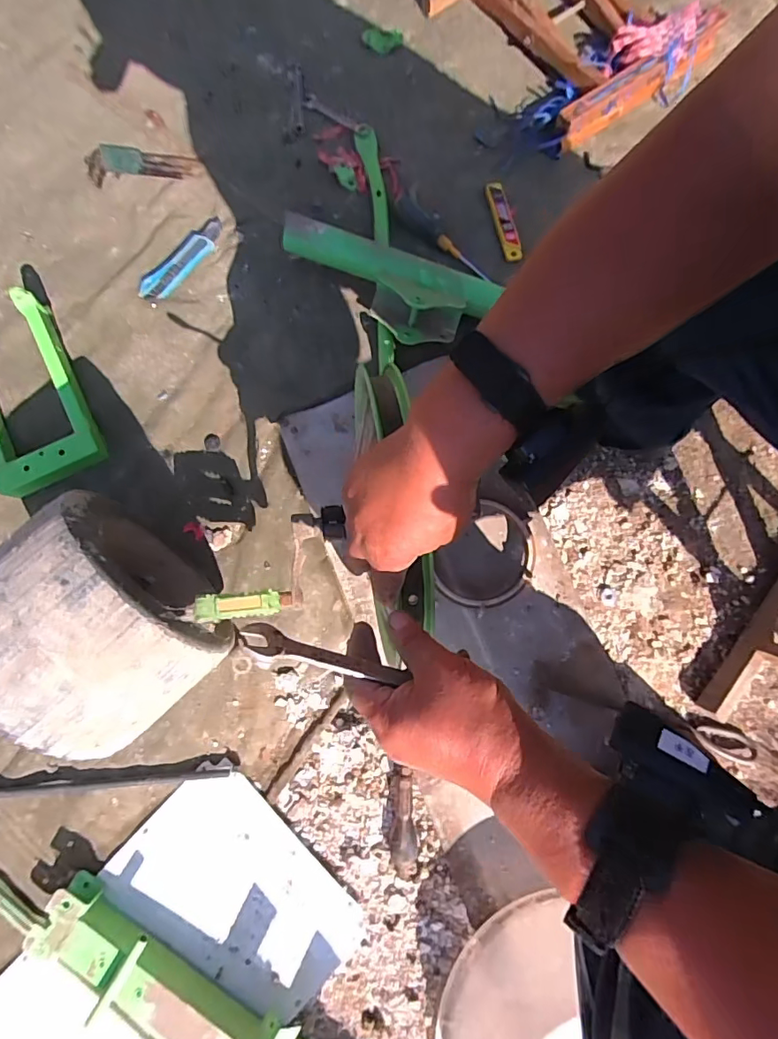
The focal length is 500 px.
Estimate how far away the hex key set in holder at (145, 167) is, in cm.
80.9
